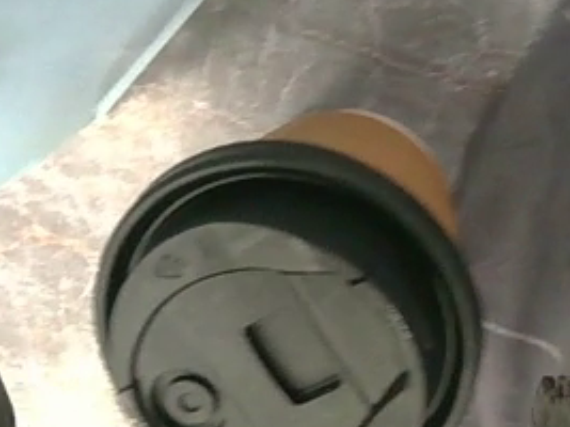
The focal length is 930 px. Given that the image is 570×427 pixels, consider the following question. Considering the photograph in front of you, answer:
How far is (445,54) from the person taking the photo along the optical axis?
26.8 centimetres

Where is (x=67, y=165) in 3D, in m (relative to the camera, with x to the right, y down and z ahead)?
(-0.072, -0.015, 0.309)

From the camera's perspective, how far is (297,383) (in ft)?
0.653

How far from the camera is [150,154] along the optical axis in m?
0.301

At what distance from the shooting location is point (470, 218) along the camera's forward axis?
27.4 cm

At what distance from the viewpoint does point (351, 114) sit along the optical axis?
10.90 inches

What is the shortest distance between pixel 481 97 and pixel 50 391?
19.3 cm

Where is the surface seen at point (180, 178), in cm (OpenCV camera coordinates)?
(-2.3, -0.7, 20.1)

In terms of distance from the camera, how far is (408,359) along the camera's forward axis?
18.8 cm

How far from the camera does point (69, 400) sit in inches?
13.58

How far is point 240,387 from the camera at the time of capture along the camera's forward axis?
0.661 feet

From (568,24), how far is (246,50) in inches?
3.63

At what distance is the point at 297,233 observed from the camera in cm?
18.5

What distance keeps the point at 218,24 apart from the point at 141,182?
0.193ft

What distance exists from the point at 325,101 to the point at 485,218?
0.193 ft

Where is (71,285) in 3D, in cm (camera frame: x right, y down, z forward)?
(-7.6, 2.6, 32.6)
